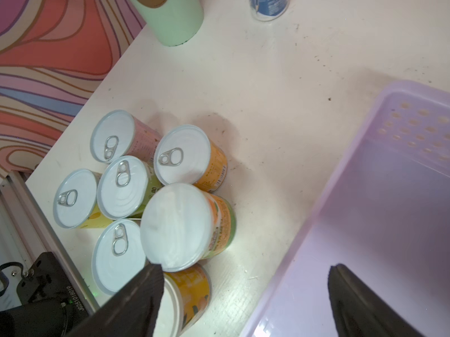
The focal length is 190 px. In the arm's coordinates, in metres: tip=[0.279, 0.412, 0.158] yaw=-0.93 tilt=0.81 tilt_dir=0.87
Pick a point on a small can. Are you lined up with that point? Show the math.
Small can: pixel (76, 211)
Where the gripper would land, going straight down: (277, 251)
Gap right in the picture ≈ -0.251 m
Gap up in the picture ≈ 0.044 m
Picture right, in the arm's axes = (cos(yaw), sin(yaw)) = (cos(-0.93), sin(-0.93)) = (0.598, -0.802)
Picture up, in the arm's axes = (-sin(yaw), cos(yaw)) = (0.802, 0.598)
Move = gap right * picture right + gap up * picture up = -0.251 * (0.598, -0.802) + 0.044 * (0.802, 0.598) = (-0.115, 0.228) m
Goal = tip + move = (0.279, 0.412) + (-0.115, 0.228) = (0.164, 0.640) m
Length of the move = sqrt((-0.115)^2 + 0.228^2) = 0.255 m
Lined up (within 0.02 m)? 0.255 >= 0.02, so no
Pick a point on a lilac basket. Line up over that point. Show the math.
Lilac basket: pixel (422, 205)
Where the gripper would land, going straight down: (277, 251)
Gap right in the picture ≈ 0.160 m
Gap up in the picture ≈ 0.049 m
Picture right, in the arm's axes = (cos(yaw), sin(yaw)) = (cos(-0.93), sin(-0.93)) = (0.598, -0.802)
Picture up, in the arm's axes = (-sin(yaw), cos(yaw)) = (0.802, 0.598)
Move = gap right * picture right + gap up * picture up = 0.160 * (0.598, -0.802) + 0.049 * (0.802, 0.598) = (0.135, -0.099) m
Goal = tip + move = (0.279, 0.412) + (0.135, -0.099) = (0.414, 0.313) m
Length of the move = sqrt(0.135^2 + (-0.099)^2) = 0.167 m
Already lined up (within 0.02 m)? 0.167 >= 0.02, so no
